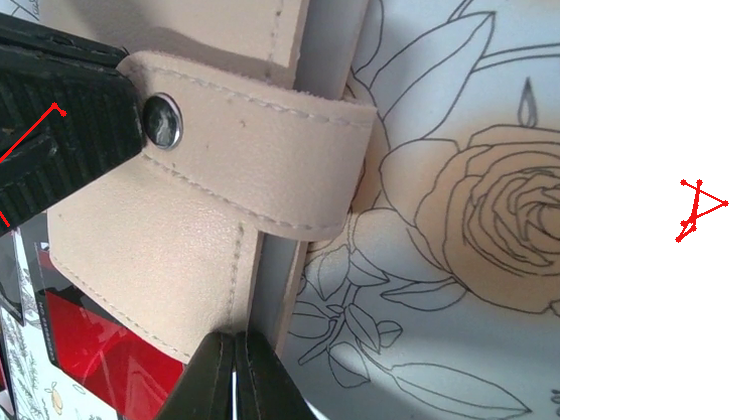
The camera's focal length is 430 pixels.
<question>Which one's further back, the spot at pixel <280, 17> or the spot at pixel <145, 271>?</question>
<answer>spot at pixel <145, 271></answer>
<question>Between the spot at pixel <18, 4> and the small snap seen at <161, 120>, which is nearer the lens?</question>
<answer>small snap seen at <161, 120></answer>
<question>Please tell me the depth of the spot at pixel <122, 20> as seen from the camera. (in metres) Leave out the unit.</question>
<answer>0.075</answer>
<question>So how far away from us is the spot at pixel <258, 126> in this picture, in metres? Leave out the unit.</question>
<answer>0.062</answer>
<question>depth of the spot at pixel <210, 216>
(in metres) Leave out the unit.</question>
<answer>0.080</answer>
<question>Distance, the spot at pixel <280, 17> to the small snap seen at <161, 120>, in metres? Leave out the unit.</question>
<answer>0.025</answer>
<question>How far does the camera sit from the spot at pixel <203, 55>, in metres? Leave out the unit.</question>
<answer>0.069</answer>
